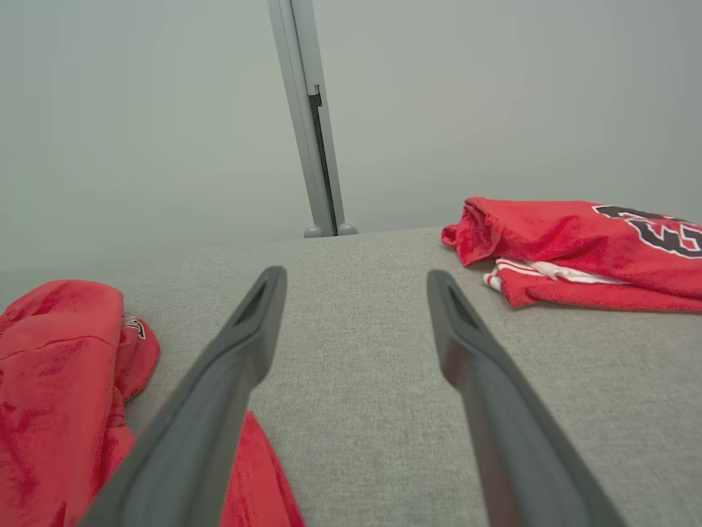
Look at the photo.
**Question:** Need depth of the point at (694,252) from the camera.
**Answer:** 27.3 cm

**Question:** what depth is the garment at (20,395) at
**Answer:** 19.3 cm

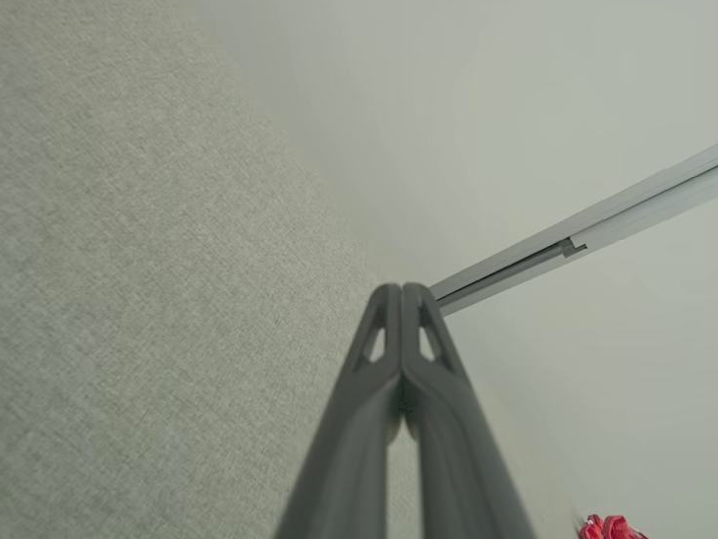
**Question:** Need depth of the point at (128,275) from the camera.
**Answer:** 20.9 cm

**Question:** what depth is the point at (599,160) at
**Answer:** 63.1 cm

